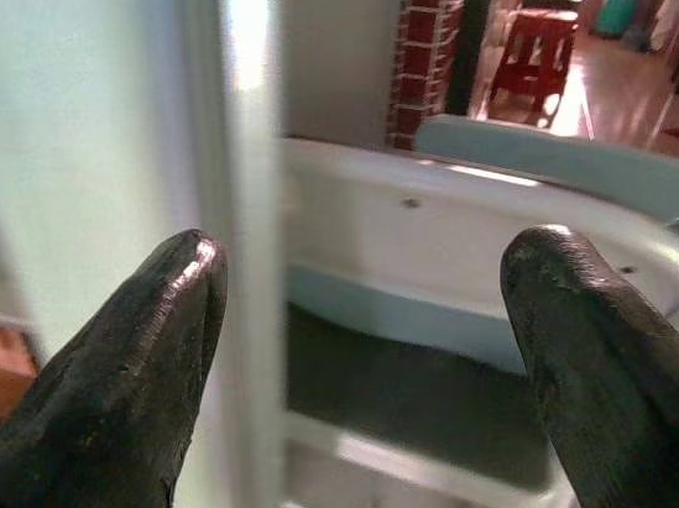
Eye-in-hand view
Input: Need the camera-distance difference: pixel [140, 167] minus pixel [196, 266]. (in centimetres)
Output: By about 12.1 cm.
Input: Depth to pixel [396, 420], please. (in centimetres)
Output: 56.8 cm or so.
Input: How far away from the viewer does pixel [114, 376] sit? (in centimetres)
Output: About 6.0 cm from the camera.
